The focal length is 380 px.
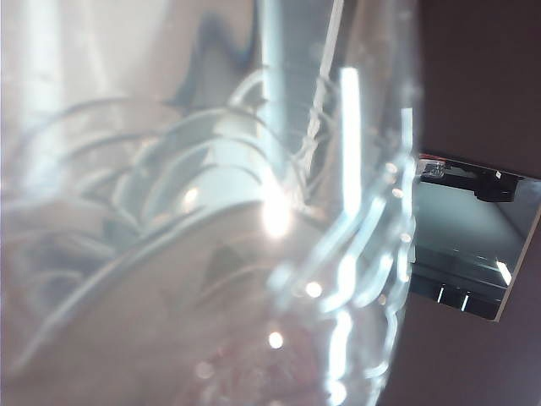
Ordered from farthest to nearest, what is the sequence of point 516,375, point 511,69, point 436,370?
1. point 436,370
2. point 516,375
3. point 511,69

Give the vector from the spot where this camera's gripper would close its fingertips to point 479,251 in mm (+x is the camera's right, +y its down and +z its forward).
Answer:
(286, 30, 429)

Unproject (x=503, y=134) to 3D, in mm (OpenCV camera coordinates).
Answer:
(286, -84, 485)

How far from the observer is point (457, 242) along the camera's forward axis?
0.537m

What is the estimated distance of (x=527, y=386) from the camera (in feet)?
1.688

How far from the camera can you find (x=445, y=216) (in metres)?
0.540

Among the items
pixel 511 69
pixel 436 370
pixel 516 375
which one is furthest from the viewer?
pixel 436 370

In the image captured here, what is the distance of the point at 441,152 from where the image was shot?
52.1 cm

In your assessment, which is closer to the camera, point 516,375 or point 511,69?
point 511,69

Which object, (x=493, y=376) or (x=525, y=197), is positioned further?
(x=493, y=376)

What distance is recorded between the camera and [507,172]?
490mm

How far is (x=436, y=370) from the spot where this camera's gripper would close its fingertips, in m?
0.580

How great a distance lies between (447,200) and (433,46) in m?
0.205

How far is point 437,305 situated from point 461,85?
1.004 feet

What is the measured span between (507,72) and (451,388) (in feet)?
1.457

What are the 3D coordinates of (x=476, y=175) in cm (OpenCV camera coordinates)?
(26.5, -3.5, 50.9)

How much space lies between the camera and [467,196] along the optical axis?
1.711ft

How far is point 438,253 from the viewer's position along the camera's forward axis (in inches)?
21.73

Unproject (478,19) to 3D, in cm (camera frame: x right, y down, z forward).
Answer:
(25.2, -22.7, 48.0)

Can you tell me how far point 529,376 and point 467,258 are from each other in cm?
17.4

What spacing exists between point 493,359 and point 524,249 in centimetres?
16.2

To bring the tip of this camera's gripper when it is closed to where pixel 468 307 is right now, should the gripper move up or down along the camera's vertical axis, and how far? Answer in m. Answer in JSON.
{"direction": "down", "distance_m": 0.110}

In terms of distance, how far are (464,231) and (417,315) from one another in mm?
145

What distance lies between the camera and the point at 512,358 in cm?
51.9

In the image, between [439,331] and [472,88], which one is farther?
[439,331]

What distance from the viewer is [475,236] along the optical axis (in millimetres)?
525
